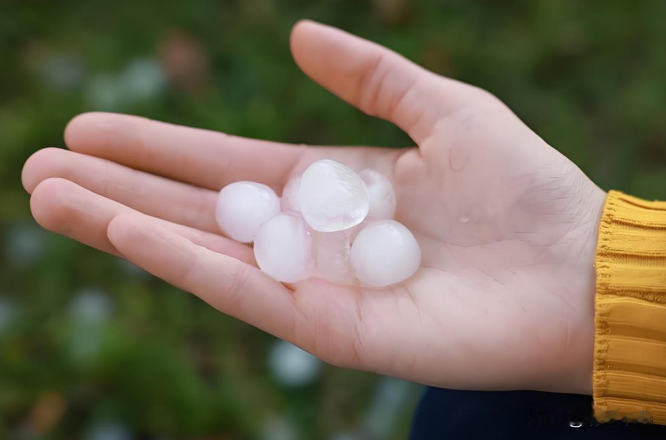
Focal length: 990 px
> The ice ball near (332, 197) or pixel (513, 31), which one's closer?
ice ball near (332, 197)
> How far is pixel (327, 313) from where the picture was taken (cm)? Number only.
27.7
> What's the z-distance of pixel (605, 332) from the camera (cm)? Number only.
27.1
